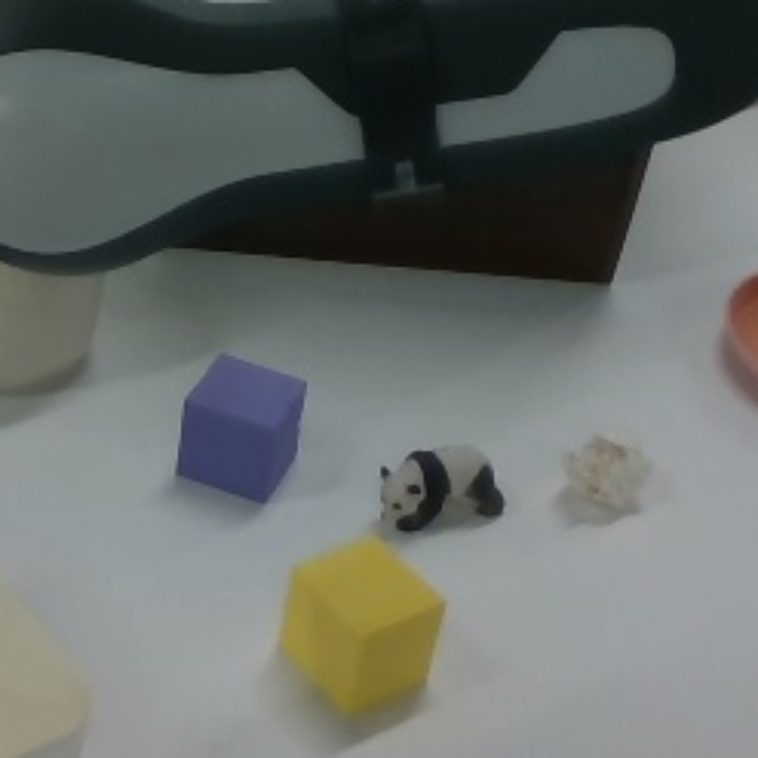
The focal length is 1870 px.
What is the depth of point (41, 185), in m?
0.528
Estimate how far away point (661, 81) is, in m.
0.518
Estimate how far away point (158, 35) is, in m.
0.517
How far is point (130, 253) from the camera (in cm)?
55.7
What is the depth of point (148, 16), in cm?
52.0
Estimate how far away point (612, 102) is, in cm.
52.2
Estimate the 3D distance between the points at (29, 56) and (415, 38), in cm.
10.6
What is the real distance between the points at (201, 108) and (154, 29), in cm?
2.6
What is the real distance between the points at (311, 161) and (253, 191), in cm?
1.9
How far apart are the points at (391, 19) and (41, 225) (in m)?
0.114
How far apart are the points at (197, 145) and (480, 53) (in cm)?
8.2
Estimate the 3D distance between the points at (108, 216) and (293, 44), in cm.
7.2
